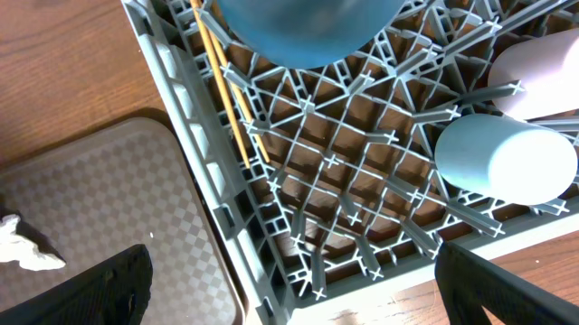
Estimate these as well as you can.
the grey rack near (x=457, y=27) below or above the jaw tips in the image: above
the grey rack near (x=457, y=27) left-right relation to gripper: right
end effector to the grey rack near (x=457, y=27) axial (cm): 26.4
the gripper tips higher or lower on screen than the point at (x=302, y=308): higher
